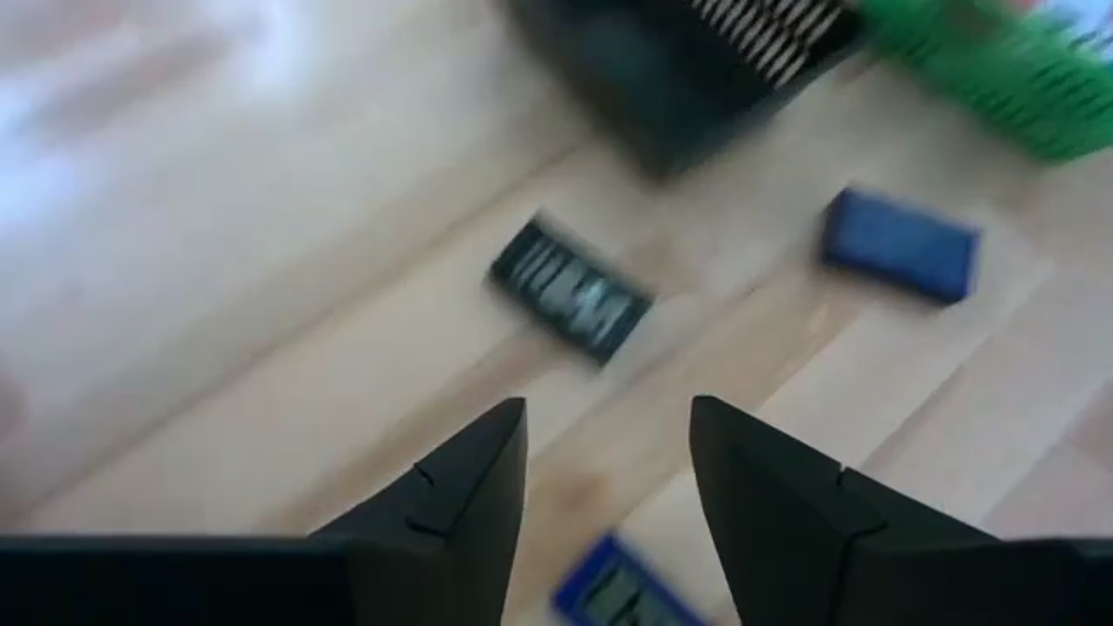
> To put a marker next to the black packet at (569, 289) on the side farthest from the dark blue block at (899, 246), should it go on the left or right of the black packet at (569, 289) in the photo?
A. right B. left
B.
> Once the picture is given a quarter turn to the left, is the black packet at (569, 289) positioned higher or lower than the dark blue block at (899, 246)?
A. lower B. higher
A.
